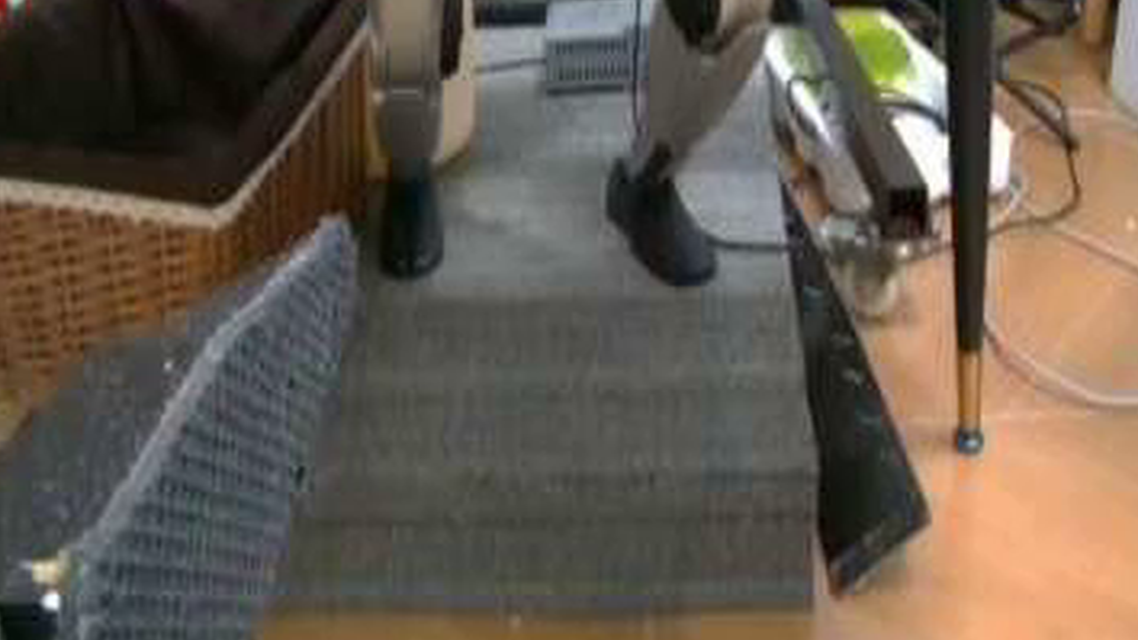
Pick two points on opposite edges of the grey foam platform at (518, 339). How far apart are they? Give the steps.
Actual size ≈ 45.4 cm
Edges: (367, 336), (798, 346)
Size in the image = √((798 − 367)² + (346 − 336)²) = 431 px
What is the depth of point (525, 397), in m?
1.026
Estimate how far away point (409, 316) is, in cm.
113.7
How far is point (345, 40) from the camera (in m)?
1.164
